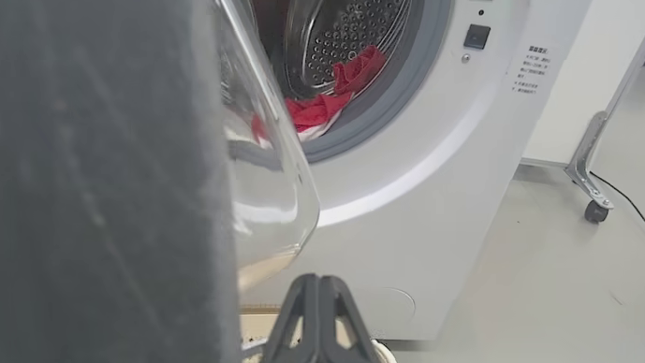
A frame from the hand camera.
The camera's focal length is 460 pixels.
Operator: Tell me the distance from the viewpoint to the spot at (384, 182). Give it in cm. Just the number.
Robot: 52.5
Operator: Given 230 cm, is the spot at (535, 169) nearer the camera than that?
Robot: Yep
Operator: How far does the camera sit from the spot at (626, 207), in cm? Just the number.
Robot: 122.6
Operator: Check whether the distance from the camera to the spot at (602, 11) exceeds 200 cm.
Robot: Nope
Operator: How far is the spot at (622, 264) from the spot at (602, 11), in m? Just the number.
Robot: 0.543
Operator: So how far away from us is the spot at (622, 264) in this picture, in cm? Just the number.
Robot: 100.1
